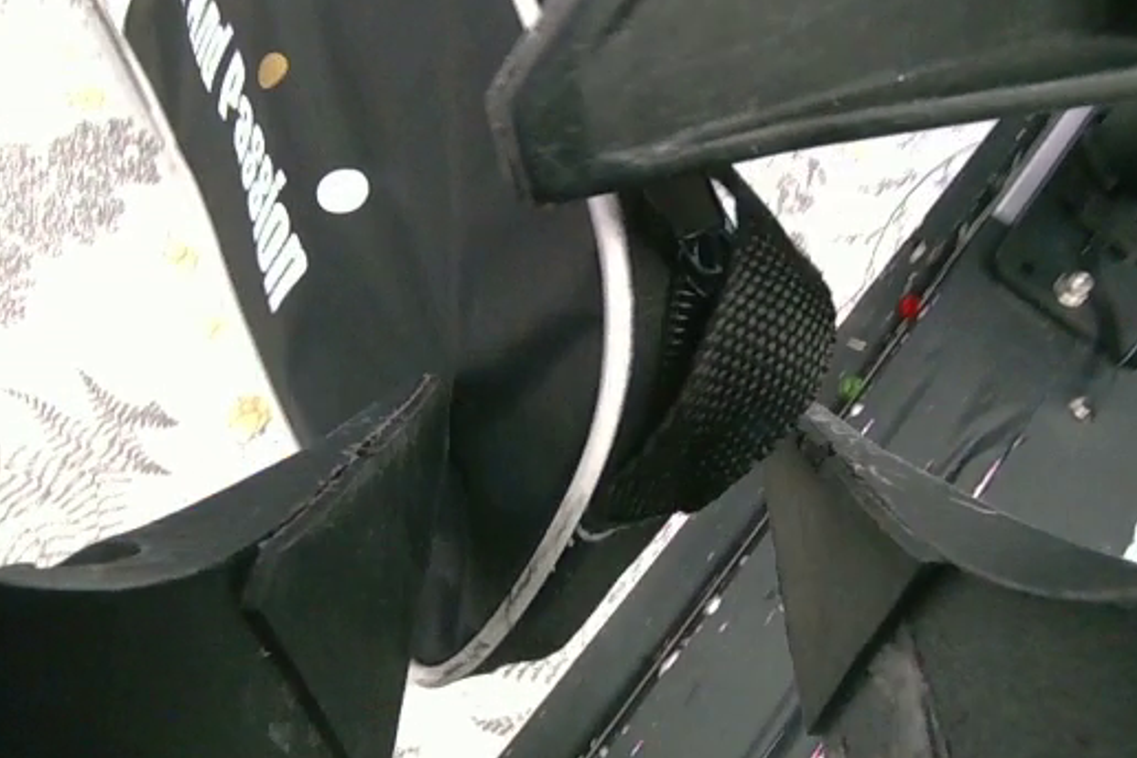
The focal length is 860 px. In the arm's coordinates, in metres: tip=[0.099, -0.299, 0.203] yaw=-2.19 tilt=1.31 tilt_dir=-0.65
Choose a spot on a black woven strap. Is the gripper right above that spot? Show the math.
Black woven strap: pixel (767, 338)
Where the gripper would land: (600, 401)
Offset right in the picture ~ 0.018 m
Offset up in the picture ~ -0.004 m
Picture right, in the arm's axes = (cos(yaw), sin(yaw)) = (cos(-2.19), sin(-2.19)) = (-0.580, -0.814)
Picture up, in the arm's axes = (-sin(yaw), cos(yaw)) = (0.814, -0.580)
Move = offset right * picture right + offset up * picture up = 0.018 * (-0.580, -0.814) + (-0.004) * (0.814, -0.580) = (-0.014, -0.012) m
New position = tip + move = (0.099, -0.299) + (-0.014, -0.012) = (0.085, -0.311) m
Distance to move = sqrt((-0.014)**2 + (-0.012)**2) = 0.018 m
Lined up (within 0.02 m)? 0.018 < 0.02, so yes
